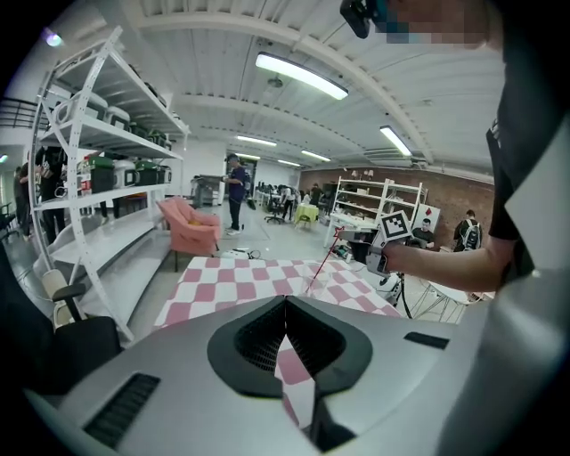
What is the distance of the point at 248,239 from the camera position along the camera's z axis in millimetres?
2736

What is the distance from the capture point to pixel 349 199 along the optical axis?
4715mm

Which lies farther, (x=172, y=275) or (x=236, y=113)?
(x=236, y=113)

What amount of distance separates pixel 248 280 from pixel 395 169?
492.7cm

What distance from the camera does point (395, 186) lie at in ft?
9.573

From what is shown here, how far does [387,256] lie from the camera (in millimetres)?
284

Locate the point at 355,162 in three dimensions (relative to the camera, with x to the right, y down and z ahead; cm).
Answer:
(276.0, -253.4, 449.1)

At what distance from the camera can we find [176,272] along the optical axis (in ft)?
4.516

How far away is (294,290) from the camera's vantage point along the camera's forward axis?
0.481 m

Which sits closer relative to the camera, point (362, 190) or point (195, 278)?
point (195, 278)

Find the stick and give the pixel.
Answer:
(321,264)

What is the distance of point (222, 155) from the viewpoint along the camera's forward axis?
442.8 centimetres

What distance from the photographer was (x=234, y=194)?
2.688 m

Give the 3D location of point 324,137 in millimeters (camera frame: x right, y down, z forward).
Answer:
(1178, -2625, 3356)

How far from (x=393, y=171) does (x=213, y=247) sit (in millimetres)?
5021

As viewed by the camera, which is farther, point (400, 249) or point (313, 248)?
point (313, 248)

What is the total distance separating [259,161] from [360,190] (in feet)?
13.291

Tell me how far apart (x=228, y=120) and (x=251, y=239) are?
3.596 metres
